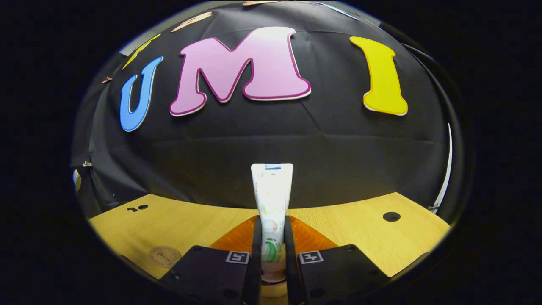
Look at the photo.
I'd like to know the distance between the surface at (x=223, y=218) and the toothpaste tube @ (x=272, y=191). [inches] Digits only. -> 12.6
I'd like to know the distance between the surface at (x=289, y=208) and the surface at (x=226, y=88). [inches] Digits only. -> 16.3
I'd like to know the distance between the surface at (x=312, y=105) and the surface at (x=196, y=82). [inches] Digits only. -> 11.7
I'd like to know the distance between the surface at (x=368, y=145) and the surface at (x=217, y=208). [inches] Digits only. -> 20.2
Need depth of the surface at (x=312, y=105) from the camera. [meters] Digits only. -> 0.280
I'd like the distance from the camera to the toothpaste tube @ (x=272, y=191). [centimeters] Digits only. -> 11.7
